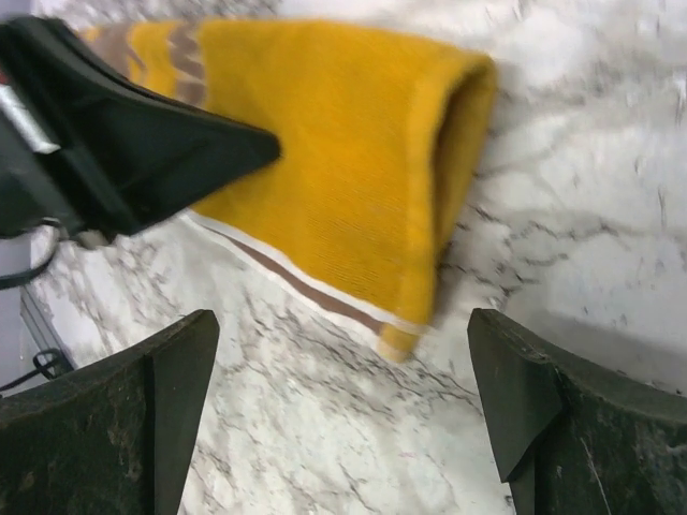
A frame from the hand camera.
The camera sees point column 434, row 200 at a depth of 7 in.
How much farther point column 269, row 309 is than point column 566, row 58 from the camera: 5 in.
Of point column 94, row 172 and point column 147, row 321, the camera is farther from point column 147, row 321.
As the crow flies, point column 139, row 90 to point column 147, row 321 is 9 in.
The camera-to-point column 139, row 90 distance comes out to 9 in.
